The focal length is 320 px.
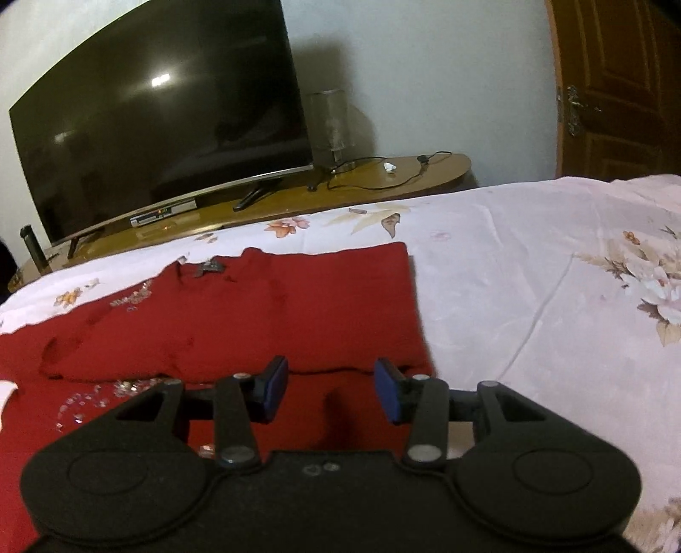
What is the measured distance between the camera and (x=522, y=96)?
2.970 ft

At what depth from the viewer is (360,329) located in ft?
0.808

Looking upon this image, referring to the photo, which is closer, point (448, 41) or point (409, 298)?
point (409, 298)

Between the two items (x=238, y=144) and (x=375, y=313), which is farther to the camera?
(x=238, y=144)

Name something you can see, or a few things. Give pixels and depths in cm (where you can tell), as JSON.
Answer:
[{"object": "low wooden stand", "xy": [383, 174], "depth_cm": 90.0}, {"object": "large dark television", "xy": [161, 127], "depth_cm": 77.7}, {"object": "wooden door", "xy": [616, 85]}, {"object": "glass lamp", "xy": [332, 123]}, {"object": "pale floral bedsheet", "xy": [531, 264], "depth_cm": 28.7}]

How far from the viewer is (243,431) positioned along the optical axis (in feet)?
0.216

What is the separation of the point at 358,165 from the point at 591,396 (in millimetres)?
995

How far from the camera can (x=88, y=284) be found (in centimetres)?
42.9

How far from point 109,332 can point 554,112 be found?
1548mm

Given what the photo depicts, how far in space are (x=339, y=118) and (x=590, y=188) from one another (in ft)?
2.515

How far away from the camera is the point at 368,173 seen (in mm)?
930

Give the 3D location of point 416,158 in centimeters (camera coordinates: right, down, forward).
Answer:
(28.4, -46.7, 101.5)

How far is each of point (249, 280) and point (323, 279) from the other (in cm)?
9.0

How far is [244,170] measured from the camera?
880 millimetres

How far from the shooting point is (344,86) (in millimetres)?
950

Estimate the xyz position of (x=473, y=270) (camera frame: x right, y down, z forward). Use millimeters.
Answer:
(139, -21, 295)

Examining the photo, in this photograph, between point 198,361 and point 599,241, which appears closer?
point 198,361

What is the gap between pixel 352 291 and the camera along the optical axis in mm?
289
